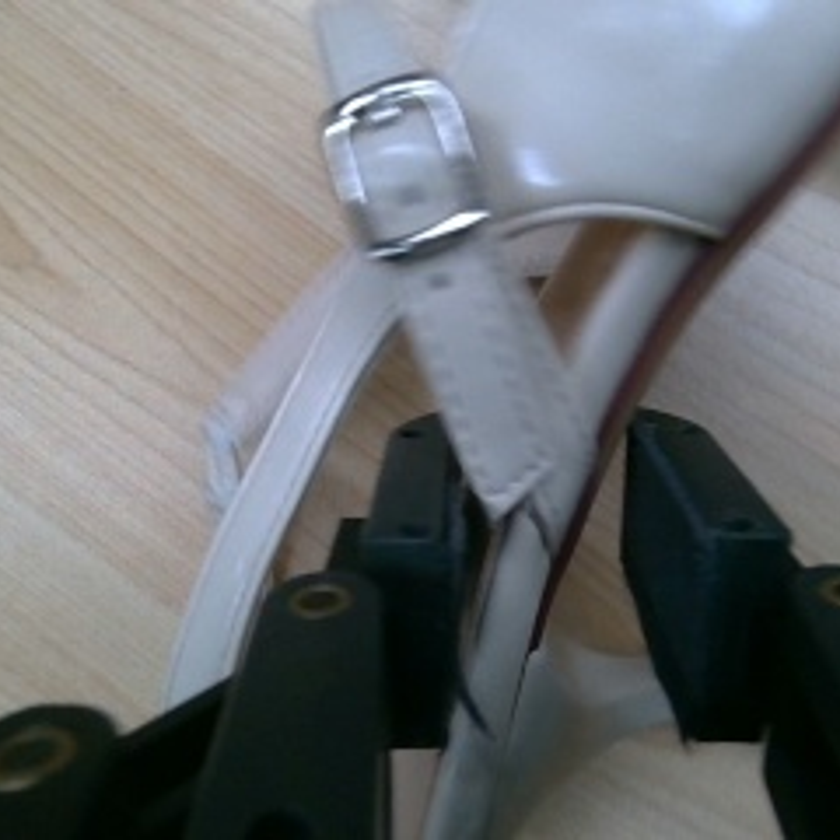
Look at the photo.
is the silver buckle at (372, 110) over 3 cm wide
nope

